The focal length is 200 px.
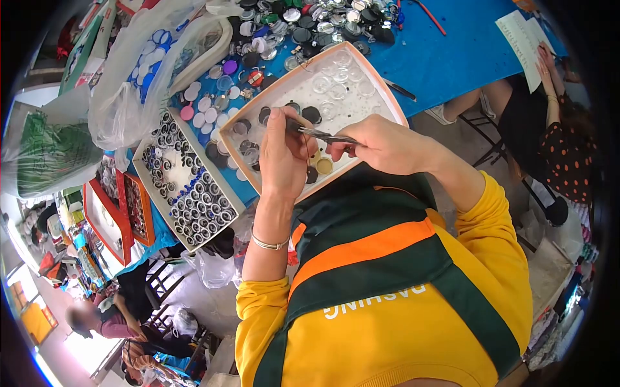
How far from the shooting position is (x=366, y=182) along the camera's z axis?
42.5 centimetres

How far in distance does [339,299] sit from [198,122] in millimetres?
397

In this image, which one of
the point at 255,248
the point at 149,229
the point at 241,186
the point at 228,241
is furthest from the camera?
the point at 228,241

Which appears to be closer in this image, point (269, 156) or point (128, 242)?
point (269, 156)

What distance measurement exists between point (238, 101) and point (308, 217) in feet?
0.988

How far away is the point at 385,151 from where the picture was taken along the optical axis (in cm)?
18.8

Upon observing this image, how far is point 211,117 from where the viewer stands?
0.343 metres

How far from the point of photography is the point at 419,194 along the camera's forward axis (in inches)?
14.80

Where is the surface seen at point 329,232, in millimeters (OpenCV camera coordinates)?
(44, 52, 307)

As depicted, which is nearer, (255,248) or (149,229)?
(255,248)

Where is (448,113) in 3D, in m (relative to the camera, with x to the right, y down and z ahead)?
(0.681, -0.394, 0.665)

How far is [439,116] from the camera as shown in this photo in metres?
0.706

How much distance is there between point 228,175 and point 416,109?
1.294ft

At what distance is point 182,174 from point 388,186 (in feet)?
1.506

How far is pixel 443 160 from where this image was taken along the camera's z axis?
18.3 cm

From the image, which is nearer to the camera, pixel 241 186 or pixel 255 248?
pixel 255 248

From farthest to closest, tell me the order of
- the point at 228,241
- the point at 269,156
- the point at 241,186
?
the point at 228,241
the point at 241,186
the point at 269,156

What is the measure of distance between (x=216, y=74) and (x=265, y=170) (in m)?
0.269

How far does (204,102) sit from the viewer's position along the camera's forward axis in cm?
33.6

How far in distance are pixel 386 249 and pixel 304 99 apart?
0.281 meters

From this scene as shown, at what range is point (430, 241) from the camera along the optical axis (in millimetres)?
207

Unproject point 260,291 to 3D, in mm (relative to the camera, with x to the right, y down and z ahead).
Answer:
(-64, 146, 286)

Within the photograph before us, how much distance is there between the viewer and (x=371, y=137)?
0.189m
